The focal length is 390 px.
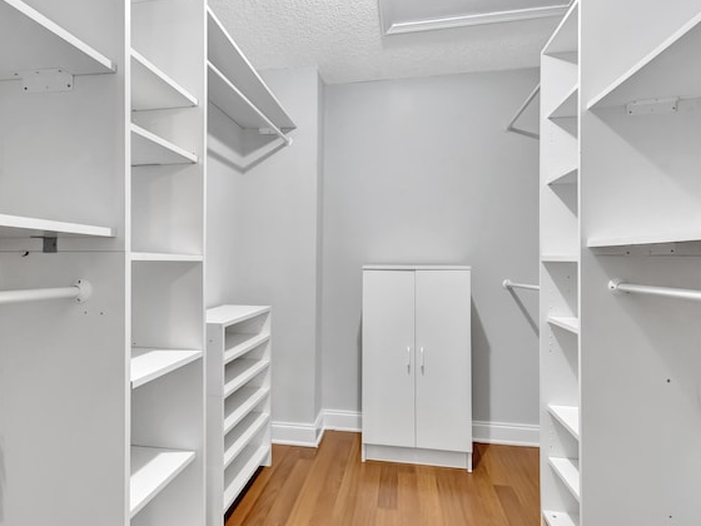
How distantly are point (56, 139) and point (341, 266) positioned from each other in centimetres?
207

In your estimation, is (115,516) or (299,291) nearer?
(115,516)

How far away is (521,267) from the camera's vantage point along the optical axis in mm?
2754

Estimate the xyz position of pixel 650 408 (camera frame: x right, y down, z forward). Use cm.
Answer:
(96, 46, 127)

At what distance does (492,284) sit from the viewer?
278 cm

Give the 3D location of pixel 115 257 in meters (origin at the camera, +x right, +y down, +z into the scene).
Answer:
(-0.63, -0.02, 1.02)

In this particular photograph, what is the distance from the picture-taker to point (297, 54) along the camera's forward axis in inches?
101

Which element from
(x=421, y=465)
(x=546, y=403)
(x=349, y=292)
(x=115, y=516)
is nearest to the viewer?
(x=115, y=516)

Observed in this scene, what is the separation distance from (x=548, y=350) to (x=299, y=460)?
1.62 metres

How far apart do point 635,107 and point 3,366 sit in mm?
2046

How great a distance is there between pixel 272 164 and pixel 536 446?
2.68 metres

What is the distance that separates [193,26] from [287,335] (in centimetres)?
190

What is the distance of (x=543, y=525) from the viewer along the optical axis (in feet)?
5.95

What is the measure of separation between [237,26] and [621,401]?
257cm

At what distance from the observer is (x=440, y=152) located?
112 inches

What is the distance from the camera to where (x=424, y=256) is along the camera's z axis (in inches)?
111

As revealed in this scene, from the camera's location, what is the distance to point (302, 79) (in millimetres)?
2740

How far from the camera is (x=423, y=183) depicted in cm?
285

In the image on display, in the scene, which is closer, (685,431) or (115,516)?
(115,516)

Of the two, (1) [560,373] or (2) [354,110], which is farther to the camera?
(2) [354,110]

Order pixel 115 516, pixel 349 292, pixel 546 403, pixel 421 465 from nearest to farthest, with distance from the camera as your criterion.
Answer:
pixel 115 516
pixel 546 403
pixel 421 465
pixel 349 292

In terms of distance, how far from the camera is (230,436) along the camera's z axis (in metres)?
2.05

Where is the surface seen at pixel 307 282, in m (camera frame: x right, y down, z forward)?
(-0.30, 0.13, 2.70)
